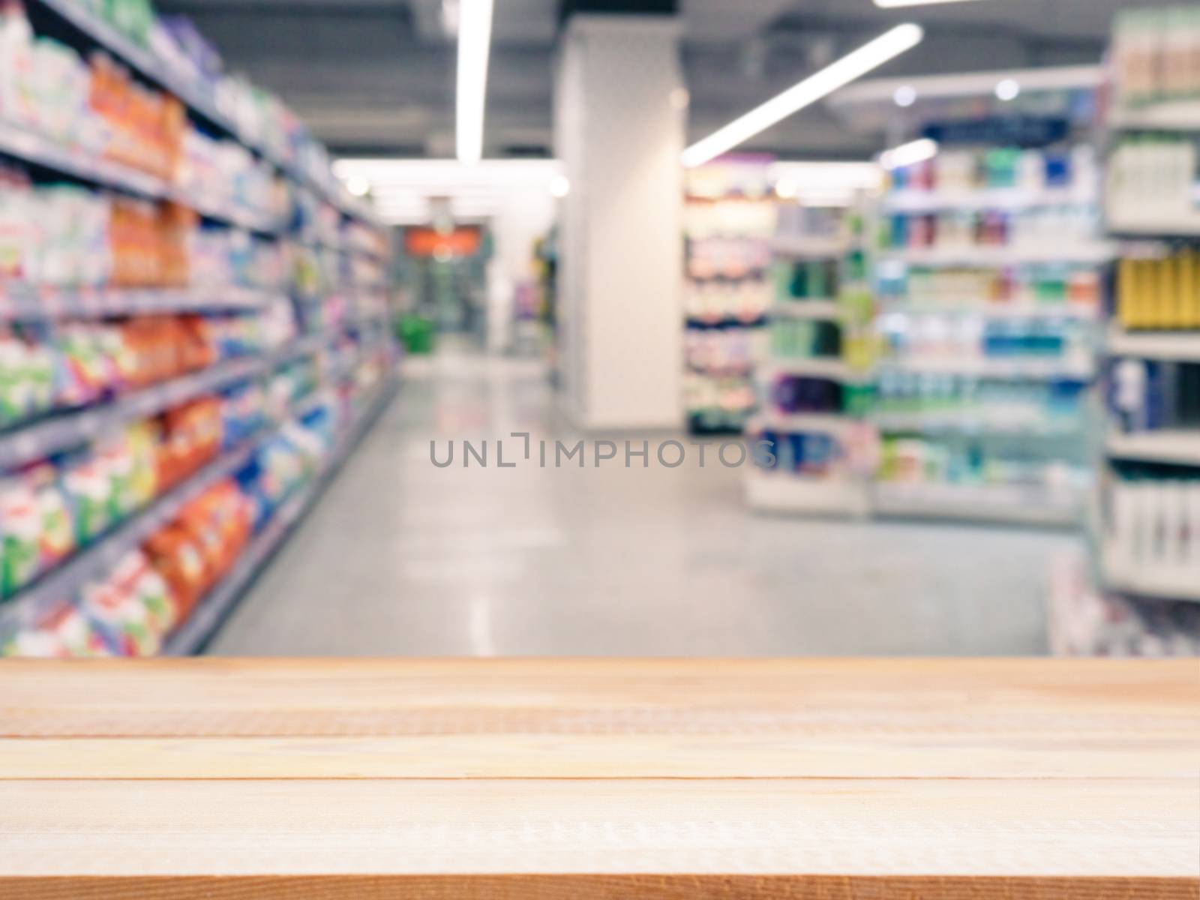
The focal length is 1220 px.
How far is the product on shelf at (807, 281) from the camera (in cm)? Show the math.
Endpoints: (776, 278), (839, 278)
Physical span ≈ 33.3 cm
Span in the image = 839 - 776 = 63 px
Depth = focal length × physical span / span in the image = 1220 × 33.3 / 63 = 644.9 cm
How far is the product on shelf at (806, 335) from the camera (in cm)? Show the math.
Endpoints: (768, 338), (842, 338)
Physical span ≈ 38.8 cm
Span in the image = 842 - 768 = 74 px
Depth = focal length × physical span / span in the image = 1220 × 38.8 / 74 = 639.7 cm
